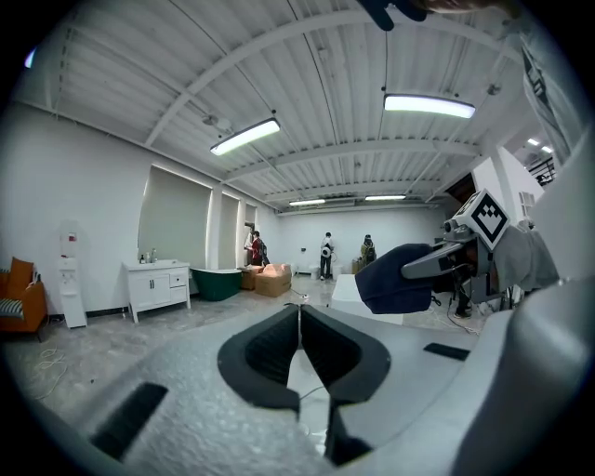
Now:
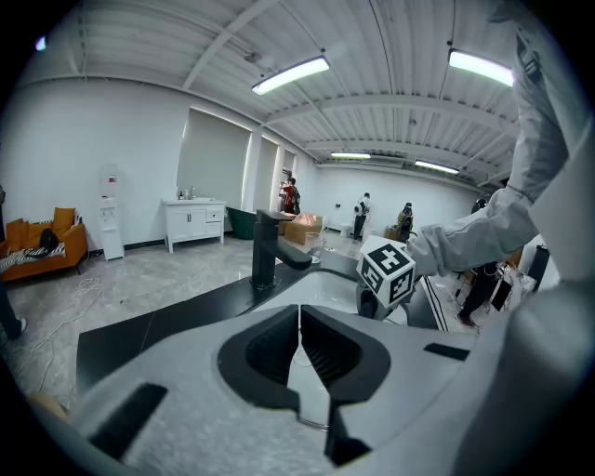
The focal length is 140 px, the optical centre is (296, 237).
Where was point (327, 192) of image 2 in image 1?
[291, 238]
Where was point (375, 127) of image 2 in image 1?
[325, 175]
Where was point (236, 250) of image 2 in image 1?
[205, 315]
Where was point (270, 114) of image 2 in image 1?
[228, 172]
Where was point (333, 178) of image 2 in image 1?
[294, 225]
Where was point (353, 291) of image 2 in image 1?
hidden
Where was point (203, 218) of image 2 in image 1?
[166, 284]
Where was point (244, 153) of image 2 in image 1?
[206, 211]
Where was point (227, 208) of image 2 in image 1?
[191, 270]
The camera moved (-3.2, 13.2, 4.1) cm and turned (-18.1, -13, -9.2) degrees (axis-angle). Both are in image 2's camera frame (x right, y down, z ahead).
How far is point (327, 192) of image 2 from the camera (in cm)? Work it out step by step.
Same point in image 1: (291, 238)
Lens distortion: small
With the camera's turn undone = (291, 238) rotated by (18.1, 13, 9.2) degrees = (327, 194)
Disparity in y = 194 - 192 = 2 px, too small to triangulate
Depth ≈ 493.0 cm
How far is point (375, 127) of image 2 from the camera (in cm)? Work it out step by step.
Same point in image 1: (325, 175)
Lens distortion: too large to triangulate
Depth ≈ 233.5 cm
